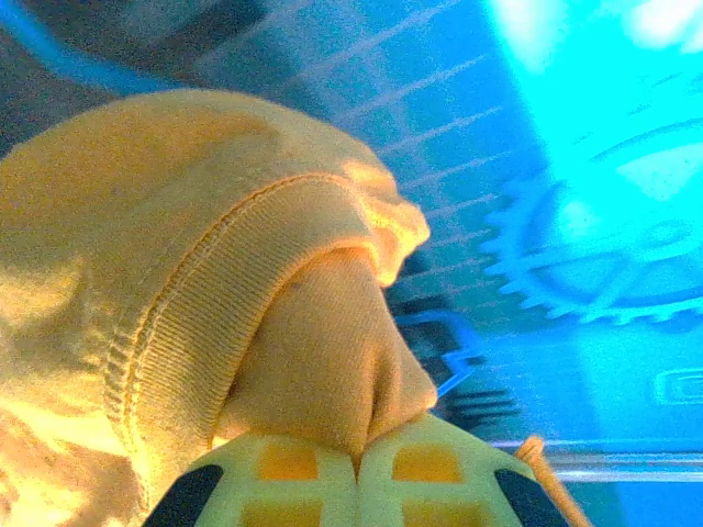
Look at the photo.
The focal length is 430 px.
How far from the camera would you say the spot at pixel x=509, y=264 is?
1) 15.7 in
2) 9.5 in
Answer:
1)
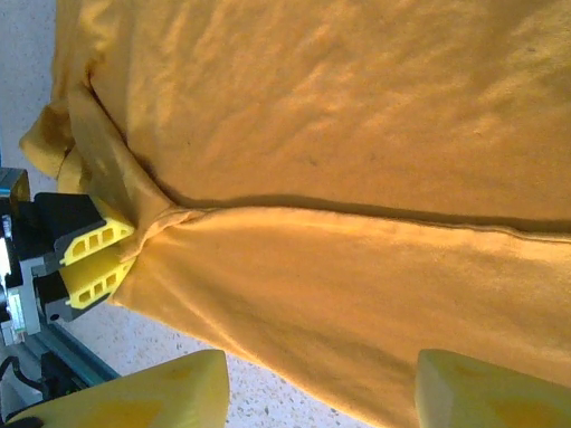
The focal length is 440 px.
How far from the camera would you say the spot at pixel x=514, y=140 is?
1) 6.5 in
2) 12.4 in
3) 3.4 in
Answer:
1)
